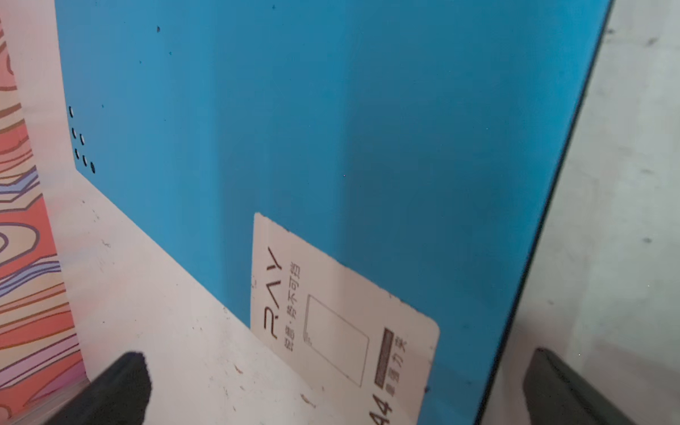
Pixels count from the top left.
What's the z-distance of point column 72, row 26 from the camera?
a. 24.6 cm
b. 13.3 cm
a
Which sits closer to the camera, point column 109, row 280 or point column 452, row 63, in this frame?
a. point column 109, row 280
b. point column 452, row 63
b
i need the depth for point column 257, row 85
a. 9.6 cm
b. 13.8 cm
c. 6.6 cm
d. 4.6 cm
b
How far away does point column 86, row 199 sit from the point where this was shot?
a. 17.3 cm
b. 25.0 cm
c. 36.2 cm
c
Where along the depth axis is point column 628, row 205, counting from the camera?
a. 8.9 cm
b. 4.2 cm
a
Distance of point column 411, row 98 from the lens?
a. 10.1 cm
b. 6.7 cm
a
Between point column 72, row 26 and point column 109, row 280, how far is it?
a. 8.7 cm
b. 23.7 cm
c. 14.4 cm
d. 5.3 cm
b
what's the real distance point column 86, row 199 to point column 452, row 63
a. 24.5 cm
b. 38.5 cm
b
